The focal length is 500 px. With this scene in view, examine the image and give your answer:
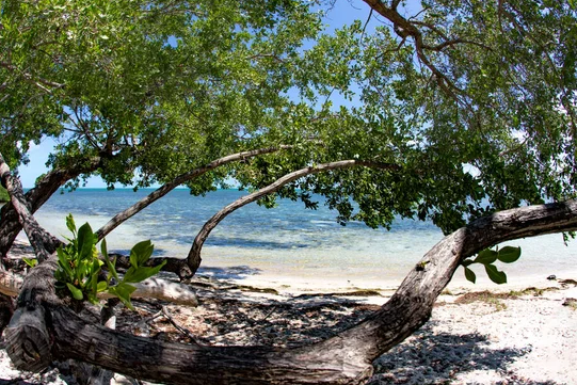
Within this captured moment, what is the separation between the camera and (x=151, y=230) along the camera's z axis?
31.1 m

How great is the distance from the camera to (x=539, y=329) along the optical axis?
7.16 metres

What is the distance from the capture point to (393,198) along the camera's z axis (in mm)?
7864

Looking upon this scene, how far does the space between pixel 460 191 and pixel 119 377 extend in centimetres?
418

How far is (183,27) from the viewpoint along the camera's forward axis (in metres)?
8.37

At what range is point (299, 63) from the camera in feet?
29.8

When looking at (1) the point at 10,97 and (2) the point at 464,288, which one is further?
(2) the point at 464,288

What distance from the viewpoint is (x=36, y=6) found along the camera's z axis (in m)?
5.40

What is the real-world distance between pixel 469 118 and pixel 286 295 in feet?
16.7

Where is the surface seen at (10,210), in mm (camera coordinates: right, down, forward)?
(-4120, 268, 7383)

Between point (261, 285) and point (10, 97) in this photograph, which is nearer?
point (10, 97)

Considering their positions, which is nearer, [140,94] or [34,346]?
[34,346]

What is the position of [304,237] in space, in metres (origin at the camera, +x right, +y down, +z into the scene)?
(0.91, 2.57, 28.82)

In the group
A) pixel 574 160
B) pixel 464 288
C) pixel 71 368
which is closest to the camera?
pixel 71 368

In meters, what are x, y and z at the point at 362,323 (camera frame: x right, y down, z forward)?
(0.33, 0.59, 2.28)

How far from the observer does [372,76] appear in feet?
26.2

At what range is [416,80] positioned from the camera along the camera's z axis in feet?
25.3

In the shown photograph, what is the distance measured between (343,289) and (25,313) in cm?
960

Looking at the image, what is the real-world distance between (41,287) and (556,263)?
1887 centimetres

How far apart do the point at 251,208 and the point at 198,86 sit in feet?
165

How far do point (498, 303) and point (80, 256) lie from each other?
26.4 ft

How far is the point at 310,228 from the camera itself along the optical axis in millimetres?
34623

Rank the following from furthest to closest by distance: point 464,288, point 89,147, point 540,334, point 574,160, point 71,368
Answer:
point 464,288, point 89,147, point 540,334, point 574,160, point 71,368
